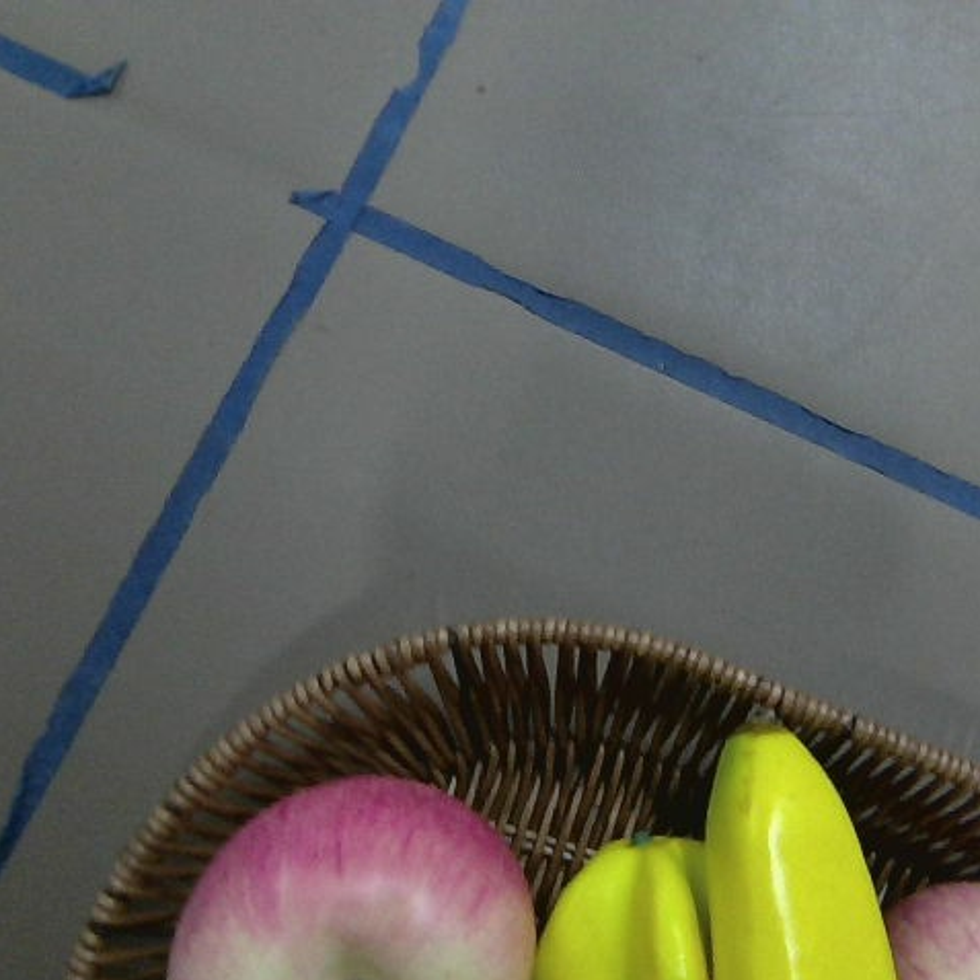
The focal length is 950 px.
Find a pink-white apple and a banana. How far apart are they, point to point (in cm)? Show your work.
Pink-white apple: at (362, 882), depth ≈ 20.6 cm
Banana: at (792, 894), depth ≈ 19.6 cm
Difference in the image plane ≈ 9.1 cm
Depth difference = 20.6 - 19.6 = 1.0 cm
Total distance = √(difference in the image plane² + depth difference²) = √(9.1² + 1.0²) = 9.2 cm
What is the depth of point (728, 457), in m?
0.30
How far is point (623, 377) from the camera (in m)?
0.30
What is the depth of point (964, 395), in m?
0.31
